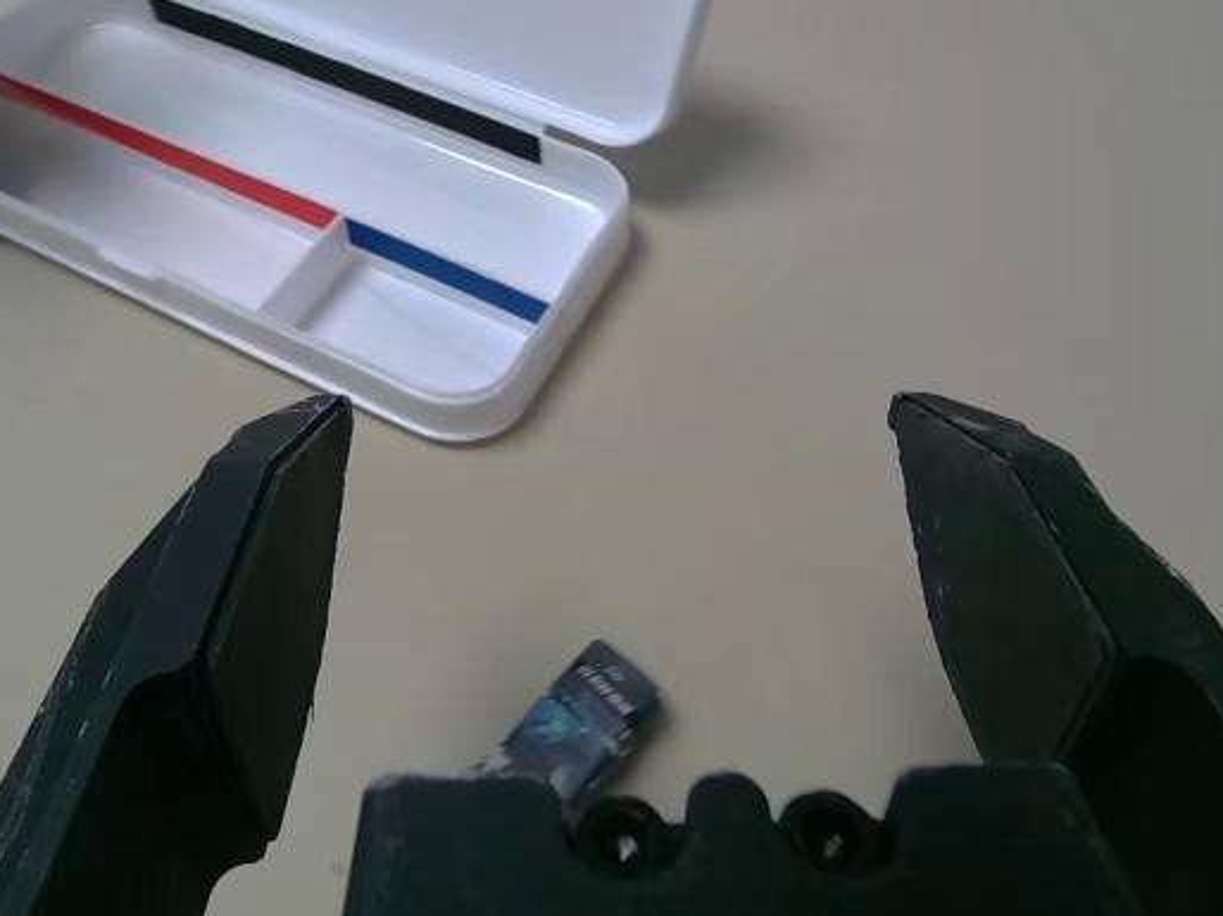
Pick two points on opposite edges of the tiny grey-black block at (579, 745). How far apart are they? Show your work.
Physical size: about 1.9 cm
Endpoints: (533, 702), (612, 775)
Apparent size = sqrt((612 - 533)^2 + (775 - 702)^2) = 108 px
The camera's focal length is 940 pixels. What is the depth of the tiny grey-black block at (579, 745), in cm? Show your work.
Distance = focal length * physical size / apparent size = 940 * 1.9 / 108 = 16.5 cm
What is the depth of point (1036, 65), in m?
0.305
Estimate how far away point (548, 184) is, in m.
0.266
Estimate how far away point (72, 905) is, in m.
0.063
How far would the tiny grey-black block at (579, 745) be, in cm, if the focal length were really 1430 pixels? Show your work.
Distance = focal length * physical size / apparent size = 1430 * 1.9 / 108 = 25.2 cm
